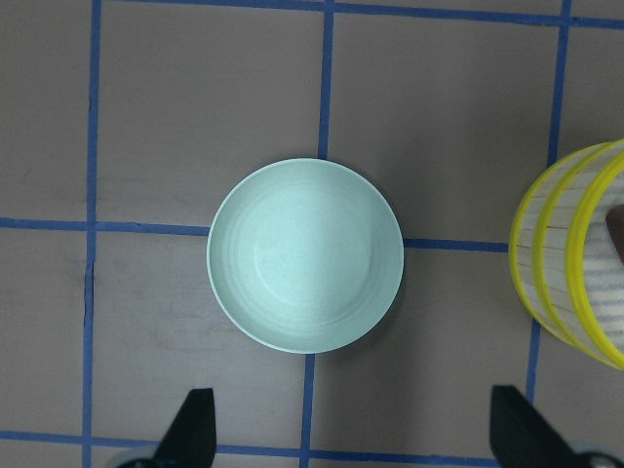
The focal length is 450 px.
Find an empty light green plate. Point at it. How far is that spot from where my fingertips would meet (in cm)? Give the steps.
Where the fingertips would meet: at (349, 397), depth ≈ 16.0 cm
Empty light green plate: at (305, 253), depth ≈ 47.9 cm
Ahead = object depth - fingertip depth = 47.9 - 16.0 = 31.9 cm
Right of the fingertips ≈ -2.3 cm
Down from the fingertips ≈ -3.7 cm
Straight-line distance = √(ahead² + right² + down²) = √(31.9² + (-2.3)² + (-3.7)²) = 32.2 cm
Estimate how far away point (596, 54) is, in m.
0.470
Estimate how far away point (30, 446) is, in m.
0.498
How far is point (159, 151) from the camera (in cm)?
47.7
